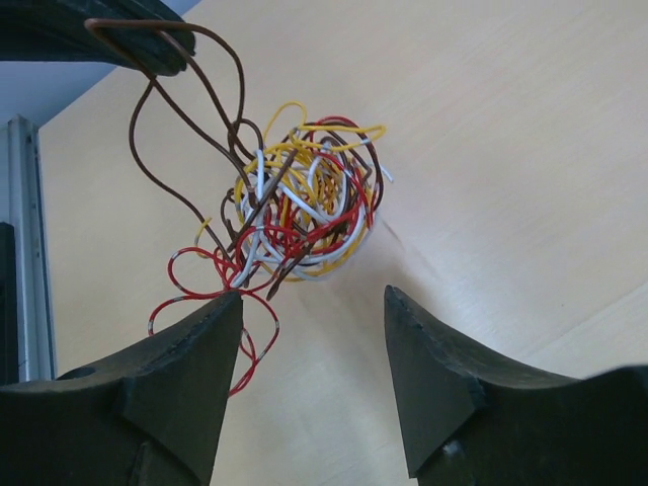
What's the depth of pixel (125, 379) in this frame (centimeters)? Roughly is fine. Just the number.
7
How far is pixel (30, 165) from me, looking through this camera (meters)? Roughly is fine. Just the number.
0.47
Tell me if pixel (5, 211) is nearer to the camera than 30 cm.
No.
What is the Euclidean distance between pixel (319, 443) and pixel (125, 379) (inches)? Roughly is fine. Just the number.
7
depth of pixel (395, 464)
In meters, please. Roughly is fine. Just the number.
0.20
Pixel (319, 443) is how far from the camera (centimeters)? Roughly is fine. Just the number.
22
